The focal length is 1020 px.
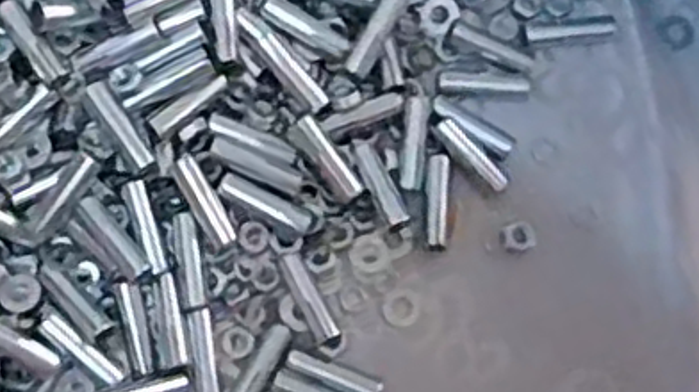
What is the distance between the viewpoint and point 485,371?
0.422 meters

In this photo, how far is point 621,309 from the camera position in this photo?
434mm

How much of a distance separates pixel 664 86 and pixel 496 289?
120 millimetres

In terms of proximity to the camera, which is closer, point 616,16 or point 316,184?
point 316,184

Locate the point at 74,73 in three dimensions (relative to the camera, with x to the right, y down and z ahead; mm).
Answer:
(-110, -49, 407)

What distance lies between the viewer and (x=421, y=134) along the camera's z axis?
0.439m

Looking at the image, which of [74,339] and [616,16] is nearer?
[74,339]

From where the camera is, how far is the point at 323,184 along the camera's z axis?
428 millimetres

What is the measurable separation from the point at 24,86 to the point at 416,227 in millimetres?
170

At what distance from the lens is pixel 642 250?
44.2 cm

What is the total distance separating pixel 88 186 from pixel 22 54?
58mm

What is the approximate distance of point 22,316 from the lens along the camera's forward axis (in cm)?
39.2

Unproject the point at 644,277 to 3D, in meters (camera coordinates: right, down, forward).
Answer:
(0.122, 0.034, 0.438)

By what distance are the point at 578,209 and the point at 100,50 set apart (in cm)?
21.1

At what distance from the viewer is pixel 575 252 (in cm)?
44.1

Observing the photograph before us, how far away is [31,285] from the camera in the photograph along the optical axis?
399 mm

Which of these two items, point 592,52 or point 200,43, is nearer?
point 200,43

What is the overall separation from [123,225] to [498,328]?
0.522ft

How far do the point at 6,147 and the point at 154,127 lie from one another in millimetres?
59

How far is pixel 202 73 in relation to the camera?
0.418 meters

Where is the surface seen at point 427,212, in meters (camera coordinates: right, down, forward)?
(0.032, 0.007, 0.435)
